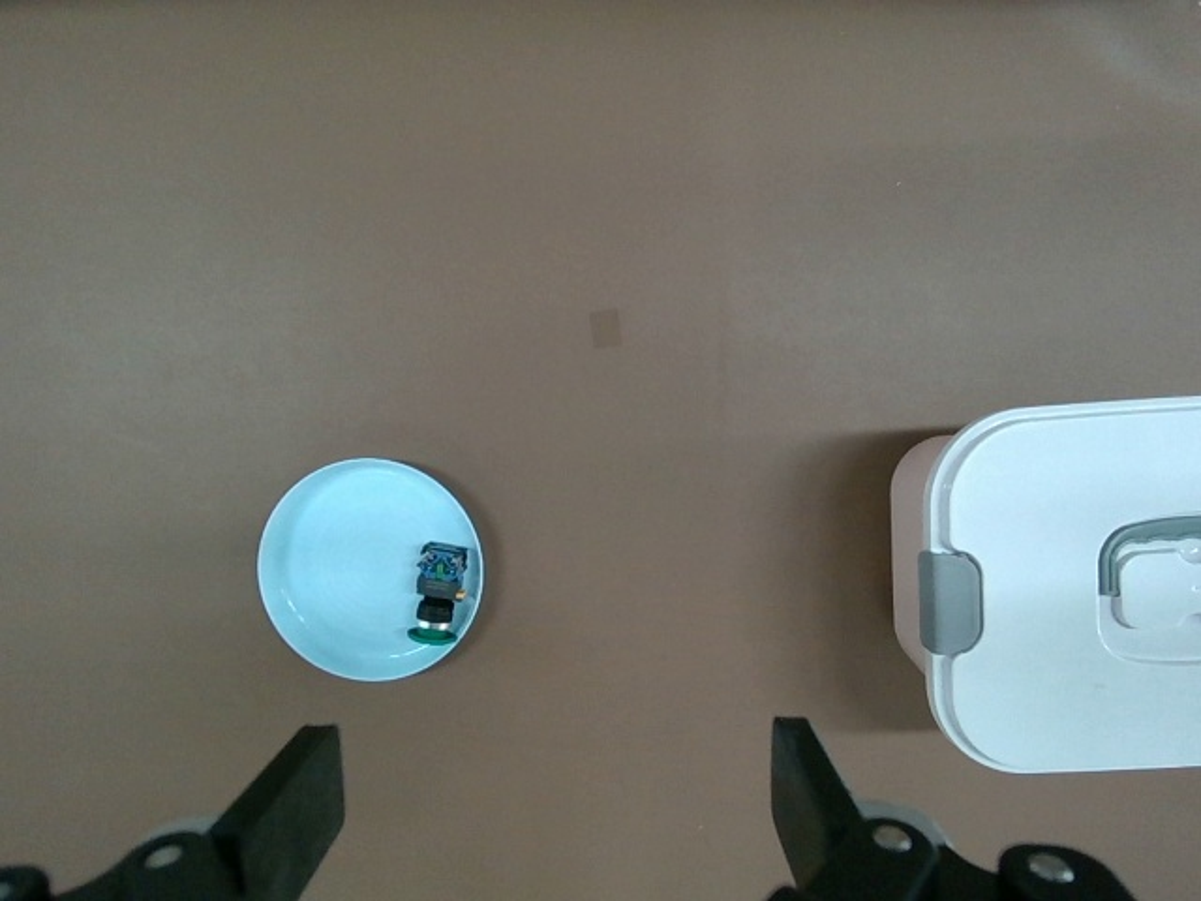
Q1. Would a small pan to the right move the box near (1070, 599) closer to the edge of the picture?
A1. No.

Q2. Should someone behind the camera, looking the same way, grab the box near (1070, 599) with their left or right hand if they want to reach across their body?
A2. Left.

